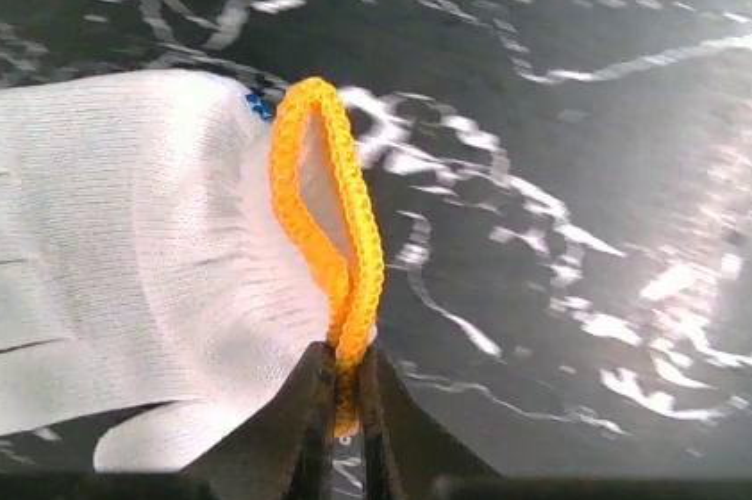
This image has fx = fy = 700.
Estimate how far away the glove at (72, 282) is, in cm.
22.5
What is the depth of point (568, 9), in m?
0.17
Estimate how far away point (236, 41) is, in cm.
19.0
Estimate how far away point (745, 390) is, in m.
0.20
